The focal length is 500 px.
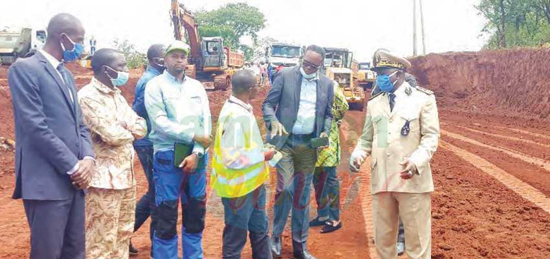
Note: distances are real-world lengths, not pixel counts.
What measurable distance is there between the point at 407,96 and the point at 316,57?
1.34 m

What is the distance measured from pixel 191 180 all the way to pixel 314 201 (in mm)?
3557

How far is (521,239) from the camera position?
5.48 meters

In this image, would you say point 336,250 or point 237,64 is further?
point 237,64

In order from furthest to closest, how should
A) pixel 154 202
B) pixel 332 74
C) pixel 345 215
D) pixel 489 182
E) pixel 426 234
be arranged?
1. pixel 332 74
2. pixel 489 182
3. pixel 345 215
4. pixel 154 202
5. pixel 426 234

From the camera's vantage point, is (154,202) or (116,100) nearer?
(116,100)

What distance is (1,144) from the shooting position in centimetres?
1115

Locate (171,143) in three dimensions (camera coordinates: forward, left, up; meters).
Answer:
(4.11, 0.85, -0.11)

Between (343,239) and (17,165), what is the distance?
11.8 ft

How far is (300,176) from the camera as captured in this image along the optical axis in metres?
5.02

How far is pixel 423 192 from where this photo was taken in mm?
3641

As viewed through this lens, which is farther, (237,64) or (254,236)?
(237,64)

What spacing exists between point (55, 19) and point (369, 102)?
2383 millimetres

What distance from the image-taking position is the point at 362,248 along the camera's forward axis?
5.23 m

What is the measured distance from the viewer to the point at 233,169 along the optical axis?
12.4 feet

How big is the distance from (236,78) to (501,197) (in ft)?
17.7

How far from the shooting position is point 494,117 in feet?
70.0

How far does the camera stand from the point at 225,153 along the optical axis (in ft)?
12.4

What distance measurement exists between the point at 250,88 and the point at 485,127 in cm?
1557

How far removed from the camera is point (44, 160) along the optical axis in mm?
2930

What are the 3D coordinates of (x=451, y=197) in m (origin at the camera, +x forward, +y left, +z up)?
(7.54, -2.66, -1.02)

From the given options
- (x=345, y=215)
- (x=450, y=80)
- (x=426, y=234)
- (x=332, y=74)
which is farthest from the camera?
(x=450, y=80)

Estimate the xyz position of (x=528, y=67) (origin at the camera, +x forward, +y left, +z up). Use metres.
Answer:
(22.91, -11.59, 2.83)
